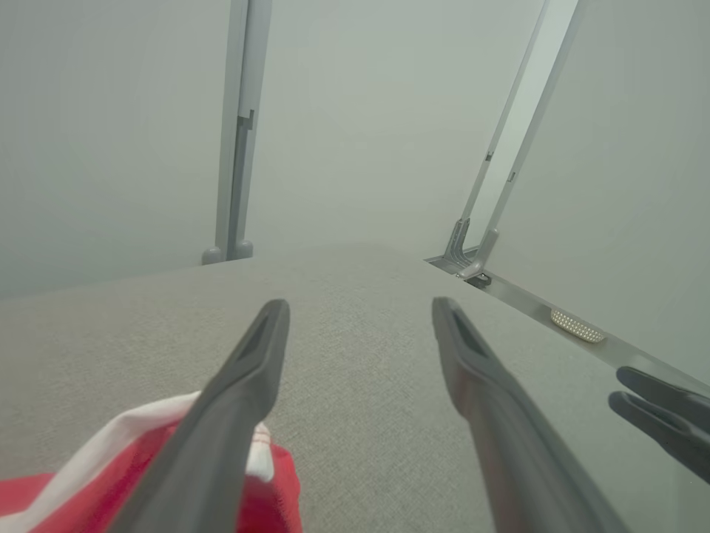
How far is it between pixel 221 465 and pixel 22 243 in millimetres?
604

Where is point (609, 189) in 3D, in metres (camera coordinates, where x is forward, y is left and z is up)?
(1.039, -0.750, 0.228)

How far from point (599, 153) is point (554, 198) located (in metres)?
0.18

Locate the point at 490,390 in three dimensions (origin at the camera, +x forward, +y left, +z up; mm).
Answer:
(73, -27, -25)

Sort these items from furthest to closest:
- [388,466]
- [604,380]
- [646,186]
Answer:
[646,186] → [604,380] → [388,466]

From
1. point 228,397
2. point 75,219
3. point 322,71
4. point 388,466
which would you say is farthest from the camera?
point 322,71

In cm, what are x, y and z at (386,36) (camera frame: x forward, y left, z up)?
(76.7, -6.7, 49.6)

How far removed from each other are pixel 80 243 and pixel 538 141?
1257 mm

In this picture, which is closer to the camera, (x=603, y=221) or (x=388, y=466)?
(x=388, y=466)

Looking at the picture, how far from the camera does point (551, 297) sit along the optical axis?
3.994 ft

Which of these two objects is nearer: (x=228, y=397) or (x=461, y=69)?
(x=228, y=397)

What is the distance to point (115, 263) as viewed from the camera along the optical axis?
59.6cm

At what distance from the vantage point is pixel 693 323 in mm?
945

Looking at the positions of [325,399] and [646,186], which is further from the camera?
[646,186]

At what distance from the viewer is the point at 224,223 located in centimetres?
71.4

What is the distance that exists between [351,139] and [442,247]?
28.36 inches

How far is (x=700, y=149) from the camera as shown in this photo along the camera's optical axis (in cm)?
86.7

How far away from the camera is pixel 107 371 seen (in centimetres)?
23.9

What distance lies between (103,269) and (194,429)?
2.097ft

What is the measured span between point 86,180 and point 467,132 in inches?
40.69

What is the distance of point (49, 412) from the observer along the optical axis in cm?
20.4

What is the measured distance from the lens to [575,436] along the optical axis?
31.8 centimetres

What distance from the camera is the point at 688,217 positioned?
2.994 feet
